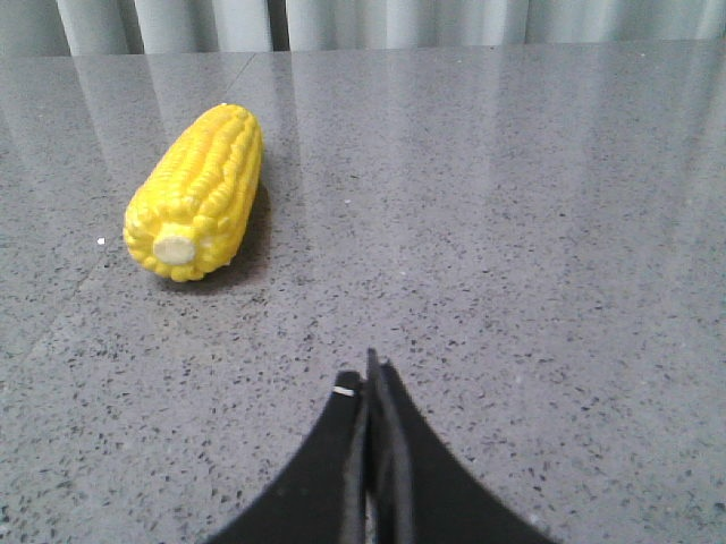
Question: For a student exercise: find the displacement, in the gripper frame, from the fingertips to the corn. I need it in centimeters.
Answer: 7.1 centimetres left / 1.5 centimetres up / 13.1 centimetres forward

